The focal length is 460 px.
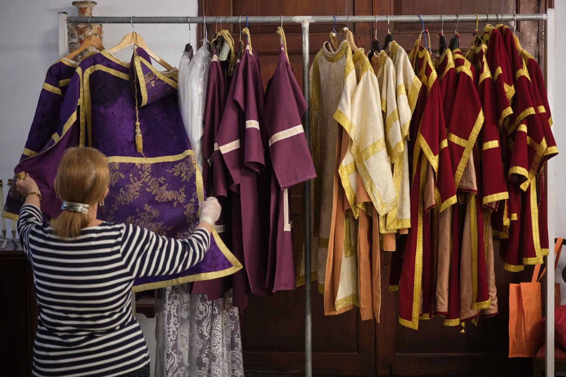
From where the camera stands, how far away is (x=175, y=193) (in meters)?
1.81

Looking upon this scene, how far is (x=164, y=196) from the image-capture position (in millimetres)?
1819

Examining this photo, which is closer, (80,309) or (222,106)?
(80,309)

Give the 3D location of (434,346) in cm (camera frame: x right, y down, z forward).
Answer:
(93, 97, 280)

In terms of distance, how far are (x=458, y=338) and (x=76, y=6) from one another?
3007 mm

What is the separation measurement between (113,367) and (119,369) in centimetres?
2

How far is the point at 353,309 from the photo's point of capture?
9.14 ft

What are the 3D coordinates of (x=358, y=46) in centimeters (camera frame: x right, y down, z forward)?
(44, -83, 266)

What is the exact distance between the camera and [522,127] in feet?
5.77

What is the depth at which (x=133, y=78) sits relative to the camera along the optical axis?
6.04ft

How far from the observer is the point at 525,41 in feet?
8.70

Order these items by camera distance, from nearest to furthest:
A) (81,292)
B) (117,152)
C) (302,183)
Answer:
1. (81,292)
2. (117,152)
3. (302,183)

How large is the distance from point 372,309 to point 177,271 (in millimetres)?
834

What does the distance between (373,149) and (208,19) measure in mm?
896

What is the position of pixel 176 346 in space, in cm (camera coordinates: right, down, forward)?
(-43, 64, 186)

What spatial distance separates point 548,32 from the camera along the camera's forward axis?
1.99 m

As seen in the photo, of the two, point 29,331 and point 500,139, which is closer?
point 500,139

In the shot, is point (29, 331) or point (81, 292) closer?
point (81, 292)

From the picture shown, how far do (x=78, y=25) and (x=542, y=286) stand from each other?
2.75 metres

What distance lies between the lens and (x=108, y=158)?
1771mm

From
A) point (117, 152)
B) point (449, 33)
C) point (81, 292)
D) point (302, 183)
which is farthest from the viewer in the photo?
point (449, 33)

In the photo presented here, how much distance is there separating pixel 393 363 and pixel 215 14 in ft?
7.66

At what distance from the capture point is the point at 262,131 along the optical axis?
72.2 inches
